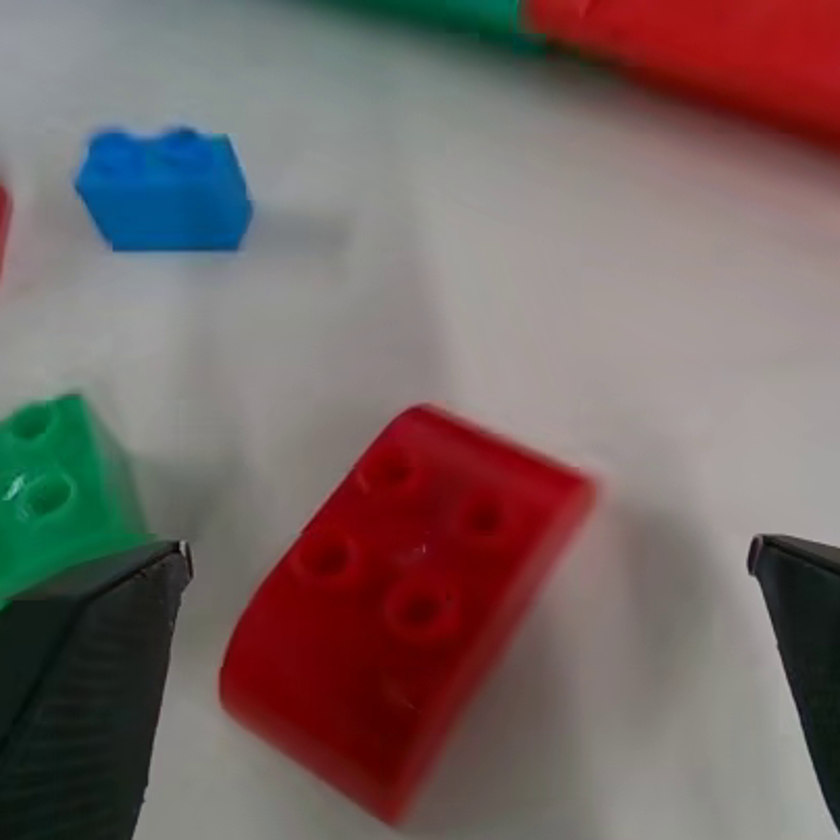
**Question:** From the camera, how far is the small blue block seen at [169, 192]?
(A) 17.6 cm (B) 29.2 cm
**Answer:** A

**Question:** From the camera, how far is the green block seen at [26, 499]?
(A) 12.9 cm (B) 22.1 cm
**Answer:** A

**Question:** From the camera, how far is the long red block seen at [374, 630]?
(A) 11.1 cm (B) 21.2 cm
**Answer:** A

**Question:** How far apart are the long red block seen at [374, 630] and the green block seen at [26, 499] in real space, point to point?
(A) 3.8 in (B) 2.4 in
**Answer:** B

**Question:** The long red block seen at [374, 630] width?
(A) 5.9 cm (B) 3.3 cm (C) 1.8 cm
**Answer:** B

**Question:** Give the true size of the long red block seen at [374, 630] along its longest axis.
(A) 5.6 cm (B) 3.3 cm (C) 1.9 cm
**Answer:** A

